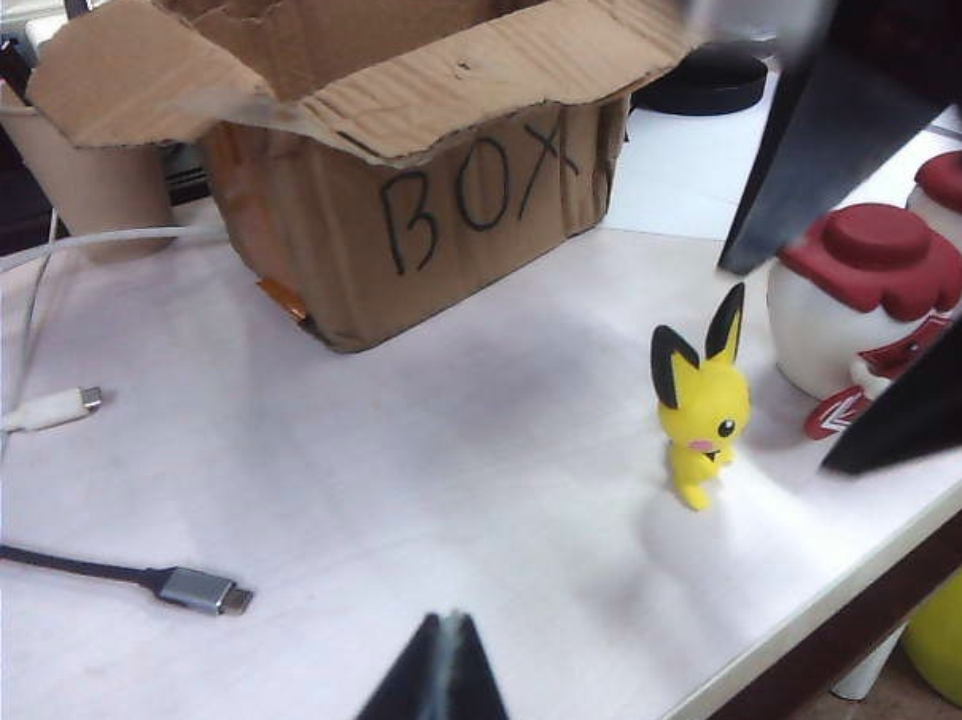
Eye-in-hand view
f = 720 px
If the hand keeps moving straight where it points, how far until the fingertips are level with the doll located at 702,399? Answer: 0.131 meters
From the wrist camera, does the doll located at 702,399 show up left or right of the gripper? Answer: Right
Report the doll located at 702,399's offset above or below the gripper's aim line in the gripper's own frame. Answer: 0.047 meters down
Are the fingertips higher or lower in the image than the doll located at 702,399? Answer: Lower
